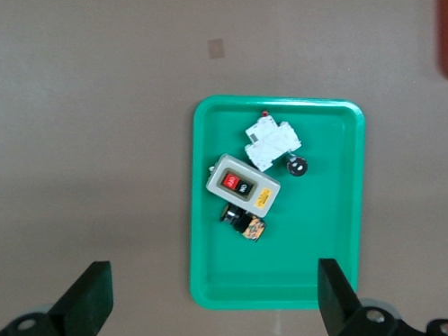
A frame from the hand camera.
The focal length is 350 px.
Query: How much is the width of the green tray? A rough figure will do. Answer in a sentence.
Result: From the image, the width of the green tray is estimated at 26 centimeters.
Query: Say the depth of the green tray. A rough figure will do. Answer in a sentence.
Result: The camera is separated from the green tray by 57 centimeters.
